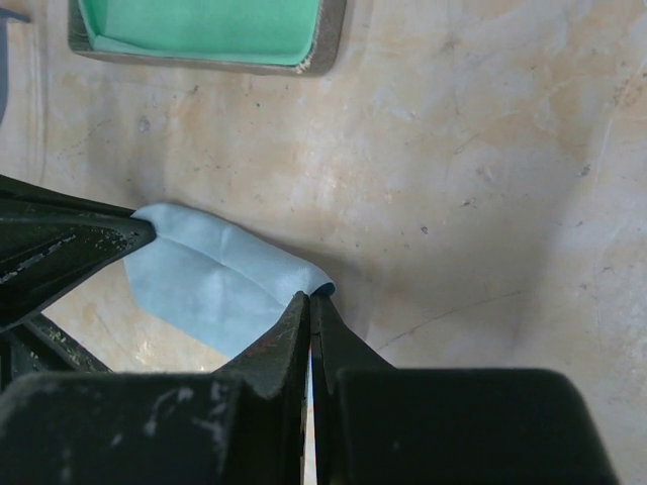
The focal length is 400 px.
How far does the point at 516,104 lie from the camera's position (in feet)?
0.393

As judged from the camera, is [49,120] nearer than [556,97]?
No

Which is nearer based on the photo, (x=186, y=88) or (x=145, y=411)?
(x=145, y=411)

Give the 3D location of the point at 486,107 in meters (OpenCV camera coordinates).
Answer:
(0.052, -0.044, 0.124)

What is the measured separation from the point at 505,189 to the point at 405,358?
0.071 m

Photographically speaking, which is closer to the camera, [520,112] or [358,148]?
[520,112]

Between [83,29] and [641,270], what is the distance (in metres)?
0.273

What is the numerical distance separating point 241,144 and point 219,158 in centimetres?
1.5

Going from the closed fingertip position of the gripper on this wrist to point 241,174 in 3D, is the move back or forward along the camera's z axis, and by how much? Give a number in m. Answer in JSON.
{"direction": "forward", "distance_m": 0.033}

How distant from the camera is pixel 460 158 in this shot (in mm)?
130

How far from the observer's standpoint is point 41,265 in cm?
18.3

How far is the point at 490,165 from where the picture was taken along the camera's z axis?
0.413 ft

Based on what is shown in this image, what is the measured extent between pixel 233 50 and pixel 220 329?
5.11 inches

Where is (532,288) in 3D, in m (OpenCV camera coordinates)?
(0.066, 0.013, 0.124)

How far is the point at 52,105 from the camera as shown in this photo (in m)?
0.262

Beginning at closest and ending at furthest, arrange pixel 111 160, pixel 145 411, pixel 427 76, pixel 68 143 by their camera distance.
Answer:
pixel 145 411, pixel 427 76, pixel 111 160, pixel 68 143

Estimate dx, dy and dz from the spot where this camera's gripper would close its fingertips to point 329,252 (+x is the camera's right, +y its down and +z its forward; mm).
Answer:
(6, -18, 13)

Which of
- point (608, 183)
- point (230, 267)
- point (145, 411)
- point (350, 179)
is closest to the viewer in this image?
point (145, 411)

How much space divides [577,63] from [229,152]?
0.137 meters

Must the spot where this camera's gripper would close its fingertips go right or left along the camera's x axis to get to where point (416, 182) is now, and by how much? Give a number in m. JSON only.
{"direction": "right", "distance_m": 0.036}

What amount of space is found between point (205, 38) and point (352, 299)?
0.133 m

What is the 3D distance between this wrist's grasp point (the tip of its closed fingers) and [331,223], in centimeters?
3.2

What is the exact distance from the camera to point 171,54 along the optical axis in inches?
6.92

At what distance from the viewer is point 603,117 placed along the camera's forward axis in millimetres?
109

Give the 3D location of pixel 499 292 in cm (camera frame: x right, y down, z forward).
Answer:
(5.8, 1.5, 12.9)

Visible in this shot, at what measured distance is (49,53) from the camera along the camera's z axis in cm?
25.5

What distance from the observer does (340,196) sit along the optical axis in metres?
0.156
